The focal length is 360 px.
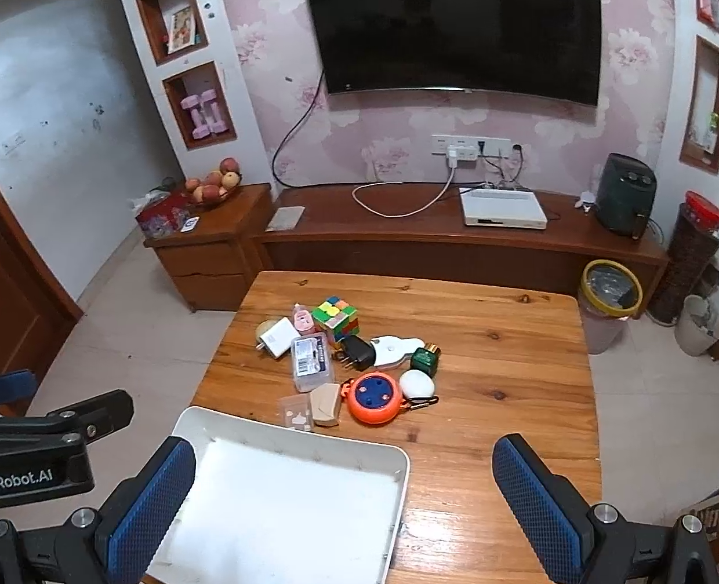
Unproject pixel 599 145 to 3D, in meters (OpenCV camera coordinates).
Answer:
(1.032, -0.669, 1.197)

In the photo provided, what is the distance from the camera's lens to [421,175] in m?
1.54

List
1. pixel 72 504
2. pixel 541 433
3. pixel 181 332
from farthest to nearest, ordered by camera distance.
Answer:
1. pixel 181 332
2. pixel 72 504
3. pixel 541 433

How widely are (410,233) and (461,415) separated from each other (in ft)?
2.96

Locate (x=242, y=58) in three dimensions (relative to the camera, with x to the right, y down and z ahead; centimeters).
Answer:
(-47.3, -100.7, 121.7)

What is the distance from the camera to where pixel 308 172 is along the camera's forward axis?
161.4cm

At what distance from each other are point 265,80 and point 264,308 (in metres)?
1.15

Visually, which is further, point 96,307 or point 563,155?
point 96,307

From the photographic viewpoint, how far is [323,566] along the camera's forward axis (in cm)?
33.7

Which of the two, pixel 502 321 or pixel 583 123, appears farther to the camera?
pixel 583 123

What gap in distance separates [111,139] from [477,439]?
2.80 meters

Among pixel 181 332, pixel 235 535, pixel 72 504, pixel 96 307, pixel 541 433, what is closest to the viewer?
pixel 235 535

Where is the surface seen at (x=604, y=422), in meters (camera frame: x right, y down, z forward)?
(0.892, 0.436, 1.003)

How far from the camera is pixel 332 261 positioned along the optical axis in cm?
146.4

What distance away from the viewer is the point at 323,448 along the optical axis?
41.4 centimetres

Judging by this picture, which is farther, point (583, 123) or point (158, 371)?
point (158, 371)

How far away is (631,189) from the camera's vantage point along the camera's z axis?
103.3cm

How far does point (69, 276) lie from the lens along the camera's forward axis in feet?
5.90

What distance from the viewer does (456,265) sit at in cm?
136.0

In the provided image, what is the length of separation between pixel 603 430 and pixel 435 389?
3.119 ft

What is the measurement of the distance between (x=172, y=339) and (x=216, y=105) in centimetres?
112.1

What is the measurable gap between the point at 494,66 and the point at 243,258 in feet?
4.03

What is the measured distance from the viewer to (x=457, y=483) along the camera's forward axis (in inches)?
15.82
